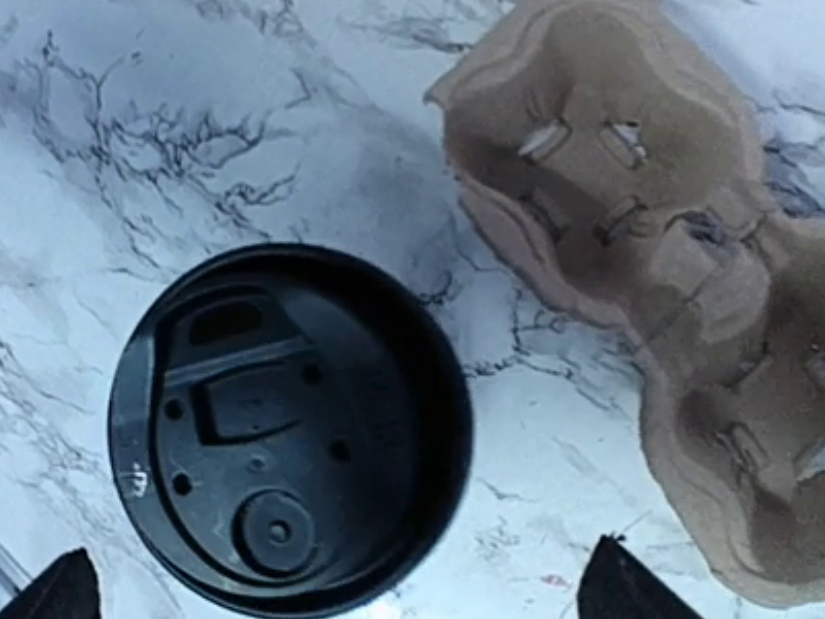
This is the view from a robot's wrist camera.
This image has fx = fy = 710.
If a plate must go to the right of both the moulded cardboard cup carrier located at column 702, row 277 and the lid located at column 289, row 432 in the image, which one must it go beside, the lid located at column 289, row 432 or the moulded cardboard cup carrier located at column 702, row 277?
Answer:
The moulded cardboard cup carrier.
Starting at the lid located at column 289, row 432 in the picture, which horizontal direction leads toward the moulded cardboard cup carrier located at column 702, row 277, right or left?
Answer:
Right.
If the photo were rotated 90 degrees clockwise, which would be further left: the lid located at column 289, row 432 or the moulded cardboard cup carrier located at column 702, row 277?
Answer:
The lid.
If you spun the picture half a turn, which of the lid located at column 289, row 432 or the moulded cardboard cup carrier located at column 702, row 277 would sit higher in the frame?
Answer:
The lid.
